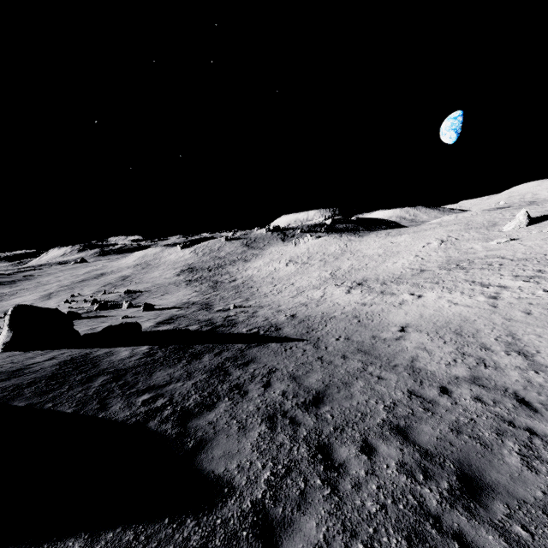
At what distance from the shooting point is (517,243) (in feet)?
96.6

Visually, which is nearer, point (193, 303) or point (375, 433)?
point (375, 433)

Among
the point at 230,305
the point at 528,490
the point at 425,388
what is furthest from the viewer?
the point at 230,305

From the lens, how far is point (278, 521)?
15.4 ft

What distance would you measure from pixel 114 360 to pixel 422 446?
41.0 ft

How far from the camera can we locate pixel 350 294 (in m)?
27.8

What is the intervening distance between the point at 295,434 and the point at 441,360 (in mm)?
7431

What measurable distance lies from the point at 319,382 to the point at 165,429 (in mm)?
5207

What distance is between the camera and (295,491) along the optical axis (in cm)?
529

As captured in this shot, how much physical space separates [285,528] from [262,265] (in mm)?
65259

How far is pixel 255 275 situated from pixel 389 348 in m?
46.9

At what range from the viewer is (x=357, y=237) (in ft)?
220

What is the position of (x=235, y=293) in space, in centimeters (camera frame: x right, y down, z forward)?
(-612, 303, 4306)

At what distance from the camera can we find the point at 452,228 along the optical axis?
150 feet

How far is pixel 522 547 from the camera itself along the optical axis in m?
4.16

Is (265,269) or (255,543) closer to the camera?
(255,543)

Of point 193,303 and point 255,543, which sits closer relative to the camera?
point 255,543

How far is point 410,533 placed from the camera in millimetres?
4426

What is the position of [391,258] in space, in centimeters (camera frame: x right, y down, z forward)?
(1790, -241, 4166)

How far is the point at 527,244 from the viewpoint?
1104 inches

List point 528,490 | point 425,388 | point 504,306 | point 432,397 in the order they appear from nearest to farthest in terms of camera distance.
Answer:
point 528,490, point 432,397, point 425,388, point 504,306

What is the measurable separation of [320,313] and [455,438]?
14.2m

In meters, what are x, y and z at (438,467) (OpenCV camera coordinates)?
(3.46, 4.07, 5.75)
